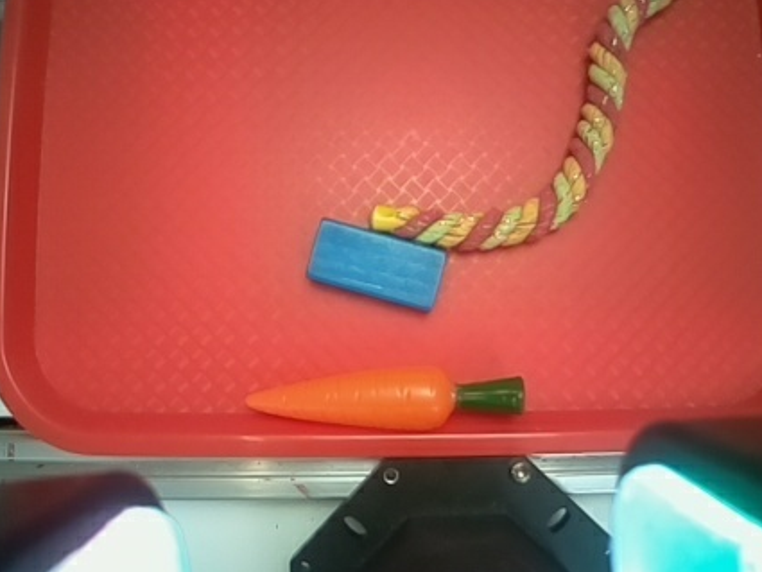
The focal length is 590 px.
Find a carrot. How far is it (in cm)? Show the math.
Pixel: (382, 398)
Endpoints: (248, 400), (524, 400)
Size in the image = 524 - 248 = 276 px
Actual size ≈ 12.8 cm
Depth = focal length * actual size / size in the image = 590 * 12.8 / 276 = 27.4 cm
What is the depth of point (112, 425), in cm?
27.2
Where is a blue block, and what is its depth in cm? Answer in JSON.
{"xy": [375, 264], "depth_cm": 27.6}
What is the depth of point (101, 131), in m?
0.29
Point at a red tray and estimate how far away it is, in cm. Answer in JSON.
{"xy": [223, 6], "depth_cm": 29.5}
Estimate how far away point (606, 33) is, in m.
0.29
